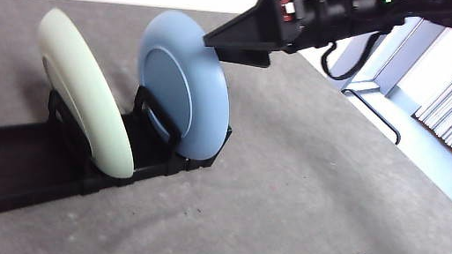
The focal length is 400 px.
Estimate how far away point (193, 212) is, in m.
0.555
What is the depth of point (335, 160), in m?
0.811
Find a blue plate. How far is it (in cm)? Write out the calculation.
Location: (180, 69)
Edges: (152, 20), (221, 147)
Apparent size = sqrt((221 - 152)^2 + (147 - 20)^2) = 145 px
Physical size: about 18.1 cm
Distance from the camera = focal length * physical size / apparent size = 400 * 18.1 / 145 = 49.9 cm
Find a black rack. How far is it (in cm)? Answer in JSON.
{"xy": [18, 166], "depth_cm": 48.0}
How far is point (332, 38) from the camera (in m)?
0.417
